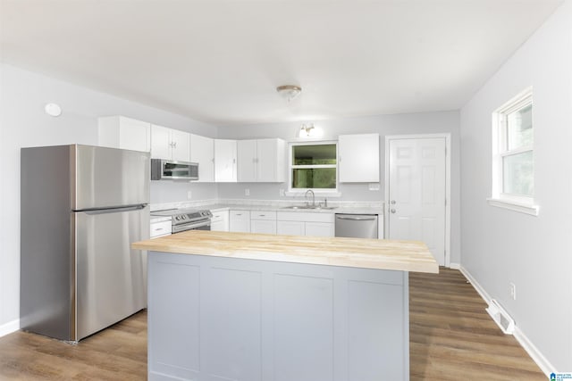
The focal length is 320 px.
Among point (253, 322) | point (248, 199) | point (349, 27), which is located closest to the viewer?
point (253, 322)

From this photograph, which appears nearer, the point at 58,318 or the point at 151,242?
the point at 151,242

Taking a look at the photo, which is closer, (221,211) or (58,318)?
(58,318)

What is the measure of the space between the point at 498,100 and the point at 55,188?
4118mm

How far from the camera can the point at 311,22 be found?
2178 millimetres

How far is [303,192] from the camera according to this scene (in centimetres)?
569

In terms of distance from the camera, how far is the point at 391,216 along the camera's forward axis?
16.9 feet

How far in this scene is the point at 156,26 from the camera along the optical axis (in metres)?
2.23

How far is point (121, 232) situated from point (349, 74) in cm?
269

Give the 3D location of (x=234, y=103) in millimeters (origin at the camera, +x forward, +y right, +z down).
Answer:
(4375, -698, -1178)

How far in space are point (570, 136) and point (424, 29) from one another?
3.74 feet

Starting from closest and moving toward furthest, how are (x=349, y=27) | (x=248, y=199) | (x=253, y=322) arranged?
(x=253, y=322) < (x=349, y=27) < (x=248, y=199)

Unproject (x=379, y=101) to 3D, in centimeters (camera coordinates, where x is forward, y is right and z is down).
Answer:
(427, 124, -118)

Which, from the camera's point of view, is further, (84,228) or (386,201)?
(386,201)

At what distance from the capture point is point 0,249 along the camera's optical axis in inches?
111

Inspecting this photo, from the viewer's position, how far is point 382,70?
122 inches

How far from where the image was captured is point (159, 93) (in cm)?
384

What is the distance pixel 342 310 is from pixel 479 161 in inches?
117

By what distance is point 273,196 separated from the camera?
5.84 meters

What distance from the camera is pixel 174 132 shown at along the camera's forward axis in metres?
4.48

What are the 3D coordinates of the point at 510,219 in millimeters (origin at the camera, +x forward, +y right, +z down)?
(2818, 1967, 258)

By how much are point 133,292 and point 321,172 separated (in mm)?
3483

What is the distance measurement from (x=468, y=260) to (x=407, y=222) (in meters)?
1.01
